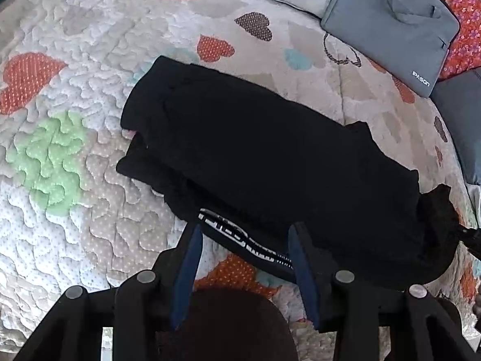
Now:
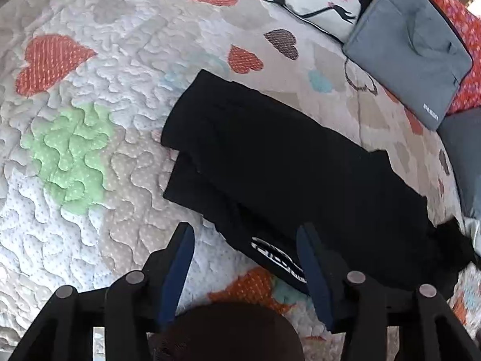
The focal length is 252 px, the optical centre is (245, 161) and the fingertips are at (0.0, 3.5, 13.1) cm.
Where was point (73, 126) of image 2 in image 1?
[51, 136]
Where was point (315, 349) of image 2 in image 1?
[310, 331]
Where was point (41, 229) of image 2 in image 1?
[31, 233]
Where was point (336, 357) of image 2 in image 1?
[331, 344]
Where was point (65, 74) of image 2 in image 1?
[40, 88]
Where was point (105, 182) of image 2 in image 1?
[82, 183]
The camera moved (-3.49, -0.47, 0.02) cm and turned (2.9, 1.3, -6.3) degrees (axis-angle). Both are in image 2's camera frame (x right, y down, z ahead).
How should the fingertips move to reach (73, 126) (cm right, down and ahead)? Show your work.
Same point in image 1: (51, 136)
Lens distortion: too large to triangulate
Estimated depth ≈ 18.5 cm
Right of the camera ≈ -15.4 cm
Down from the camera ≈ -3.1 cm
From the fingertips = (right, down, depth) − fingertips = (-15.4, -3.1, 18.5) − (0.0, 3.5, 13.1) = (-15.4, -6.6, 5.4) cm
Is that point where the fingertips would close? no
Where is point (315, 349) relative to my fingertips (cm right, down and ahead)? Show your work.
Same point in image 1: (310, 331)
Lens distortion: too large to triangulate
Estimated depth ≈ 22.1 cm
Right of the camera ≈ 8.0 cm
Down from the camera ≈ 21.5 cm
From the fingertips = (right, down, depth) − fingertips = (8.0, 21.5, 22.1) − (0.0, 3.5, 13.1) = (8.0, 18.0, 9.0) cm
Is that point where the fingertips would close? no
